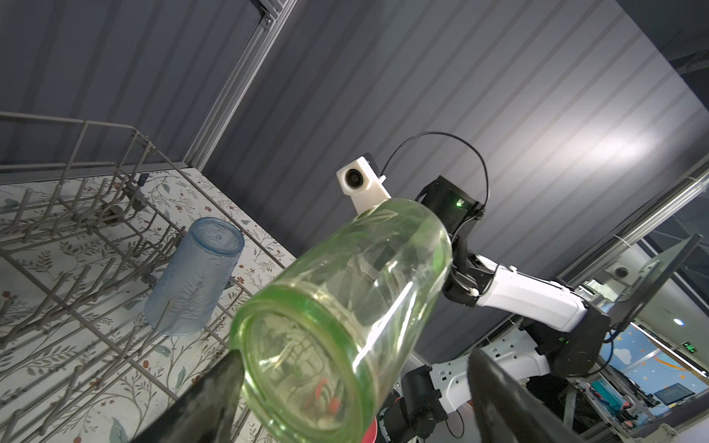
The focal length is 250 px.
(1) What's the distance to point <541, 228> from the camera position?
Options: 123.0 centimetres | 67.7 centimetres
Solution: 67.7 centimetres
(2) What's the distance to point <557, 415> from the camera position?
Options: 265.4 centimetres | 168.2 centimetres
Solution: 265.4 centimetres
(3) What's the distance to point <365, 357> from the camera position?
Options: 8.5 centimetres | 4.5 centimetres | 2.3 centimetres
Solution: 8.5 centimetres
